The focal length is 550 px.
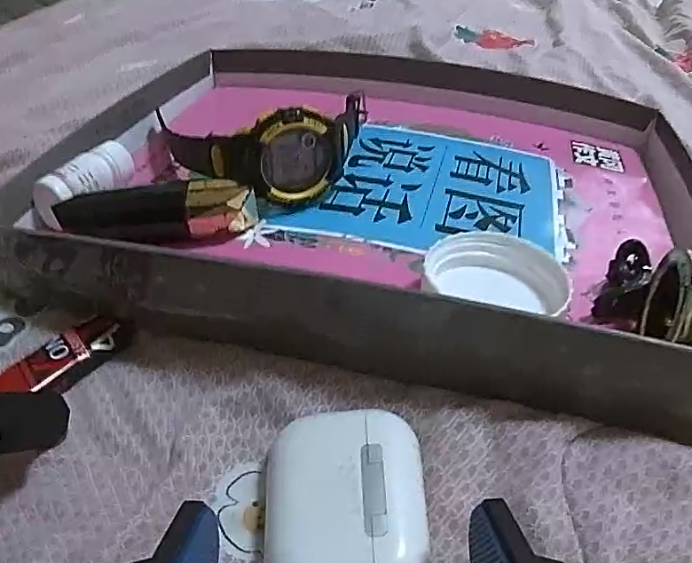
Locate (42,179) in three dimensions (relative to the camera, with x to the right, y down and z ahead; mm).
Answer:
(-138, -51, 219)

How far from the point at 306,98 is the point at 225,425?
0.801 ft

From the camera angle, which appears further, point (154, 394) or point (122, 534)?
point (154, 394)

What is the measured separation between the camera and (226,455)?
16.0 cm

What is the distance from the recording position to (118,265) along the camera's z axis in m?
0.174

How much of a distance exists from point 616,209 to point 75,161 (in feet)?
0.858

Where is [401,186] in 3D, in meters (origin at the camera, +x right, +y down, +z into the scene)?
(0.026, -0.045, 0.252)

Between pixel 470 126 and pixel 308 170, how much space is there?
13.5 cm

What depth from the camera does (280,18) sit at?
1.614 ft

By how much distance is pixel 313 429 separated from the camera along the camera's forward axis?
0.150m

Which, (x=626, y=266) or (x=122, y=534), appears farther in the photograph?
(x=626, y=266)

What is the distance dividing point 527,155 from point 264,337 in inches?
7.49

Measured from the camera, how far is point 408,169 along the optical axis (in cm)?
26.5

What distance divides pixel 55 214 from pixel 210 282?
97 mm

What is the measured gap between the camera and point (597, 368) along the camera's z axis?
0.473 ft

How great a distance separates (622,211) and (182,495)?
0.233 metres

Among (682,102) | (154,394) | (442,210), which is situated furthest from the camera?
(682,102)

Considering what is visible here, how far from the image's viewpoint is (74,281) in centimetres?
18.9

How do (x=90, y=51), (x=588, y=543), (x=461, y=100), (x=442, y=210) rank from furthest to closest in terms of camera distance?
(x=90, y=51)
(x=461, y=100)
(x=442, y=210)
(x=588, y=543)

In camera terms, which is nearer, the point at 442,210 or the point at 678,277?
the point at 678,277

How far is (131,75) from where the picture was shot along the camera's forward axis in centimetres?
38.9

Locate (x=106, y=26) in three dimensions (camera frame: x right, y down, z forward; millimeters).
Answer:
(-254, -286, 505)

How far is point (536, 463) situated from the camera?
147 mm
